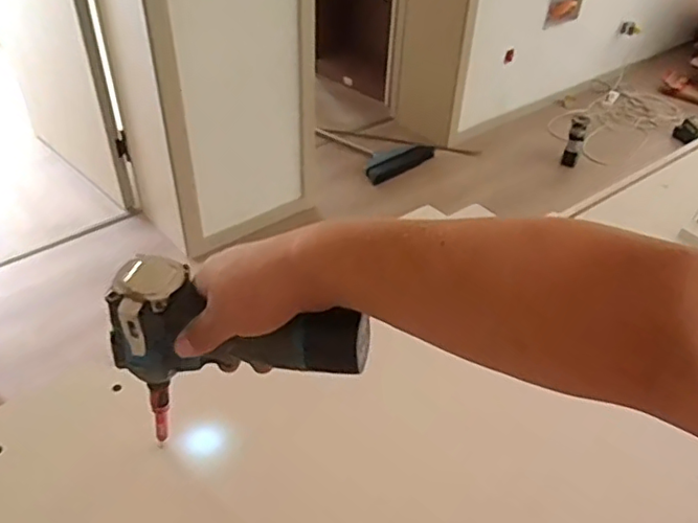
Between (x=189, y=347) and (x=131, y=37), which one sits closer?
(x=189, y=347)

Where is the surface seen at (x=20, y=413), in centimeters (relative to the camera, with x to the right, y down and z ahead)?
(-32.3, 15.0, 64.0)

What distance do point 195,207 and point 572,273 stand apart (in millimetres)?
2202

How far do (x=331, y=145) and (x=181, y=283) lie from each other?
7.998 ft

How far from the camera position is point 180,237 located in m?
2.484

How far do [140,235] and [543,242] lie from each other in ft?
7.912

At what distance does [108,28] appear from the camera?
2.303 metres

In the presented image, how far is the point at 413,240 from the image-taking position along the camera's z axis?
1.284 ft

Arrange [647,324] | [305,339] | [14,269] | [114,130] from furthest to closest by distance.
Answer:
[114,130]
[14,269]
[305,339]
[647,324]

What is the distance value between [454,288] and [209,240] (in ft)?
7.151

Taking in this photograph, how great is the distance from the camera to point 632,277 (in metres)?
0.329

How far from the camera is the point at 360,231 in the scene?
1.333 feet

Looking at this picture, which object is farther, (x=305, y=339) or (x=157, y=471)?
(x=157, y=471)

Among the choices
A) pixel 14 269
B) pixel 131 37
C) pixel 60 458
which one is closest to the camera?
pixel 60 458

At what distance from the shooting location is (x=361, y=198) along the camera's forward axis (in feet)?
9.191

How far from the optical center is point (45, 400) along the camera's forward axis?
2.147 ft

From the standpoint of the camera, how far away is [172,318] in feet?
1.559

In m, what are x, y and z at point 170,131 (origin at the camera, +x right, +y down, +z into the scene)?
(-0.637, -0.466, 2.281)

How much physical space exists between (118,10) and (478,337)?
7.051 ft

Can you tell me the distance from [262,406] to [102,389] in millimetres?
166

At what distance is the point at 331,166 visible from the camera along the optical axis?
277.7cm

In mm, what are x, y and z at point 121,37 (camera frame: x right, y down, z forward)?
(-788, -782, 2232)

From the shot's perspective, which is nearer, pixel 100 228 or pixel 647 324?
pixel 647 324
